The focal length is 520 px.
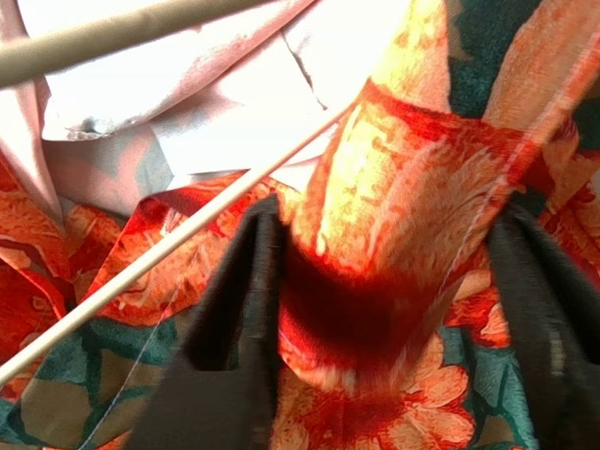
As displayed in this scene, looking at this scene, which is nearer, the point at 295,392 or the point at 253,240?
the point at 253,240

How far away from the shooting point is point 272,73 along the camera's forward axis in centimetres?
18.0

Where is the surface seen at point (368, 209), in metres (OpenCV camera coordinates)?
(0.012, -0.003, 0.090)

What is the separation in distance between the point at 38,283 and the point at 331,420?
0.138 m

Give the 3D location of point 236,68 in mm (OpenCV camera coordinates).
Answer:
(-21, -53, 179)

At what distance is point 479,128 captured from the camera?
0.276ft

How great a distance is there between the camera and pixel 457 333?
224mm

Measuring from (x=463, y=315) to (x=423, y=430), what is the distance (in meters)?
0.066

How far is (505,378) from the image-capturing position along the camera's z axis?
24.1 centimetres

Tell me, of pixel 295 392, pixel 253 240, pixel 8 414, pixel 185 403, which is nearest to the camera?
pixel 185 403

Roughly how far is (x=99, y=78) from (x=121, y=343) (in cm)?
8.7

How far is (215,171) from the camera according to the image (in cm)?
18.8

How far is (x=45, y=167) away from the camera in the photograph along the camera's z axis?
0.184 meters

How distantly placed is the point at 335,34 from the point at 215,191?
69mm

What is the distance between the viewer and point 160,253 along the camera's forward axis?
0.614 ft

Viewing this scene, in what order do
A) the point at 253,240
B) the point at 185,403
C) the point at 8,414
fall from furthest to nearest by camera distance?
the point at 8,414, the point at 253,240, the point at 185,403

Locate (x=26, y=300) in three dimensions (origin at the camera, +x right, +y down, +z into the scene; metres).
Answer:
(-0.091, 0.025, 0.181)

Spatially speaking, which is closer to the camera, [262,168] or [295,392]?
[262,168]

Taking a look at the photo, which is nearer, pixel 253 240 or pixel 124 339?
pixel 253 240

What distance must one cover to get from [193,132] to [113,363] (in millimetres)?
83

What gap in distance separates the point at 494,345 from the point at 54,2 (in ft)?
0.712

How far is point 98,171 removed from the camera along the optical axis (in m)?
0.193

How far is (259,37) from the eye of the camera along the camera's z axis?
0.173m
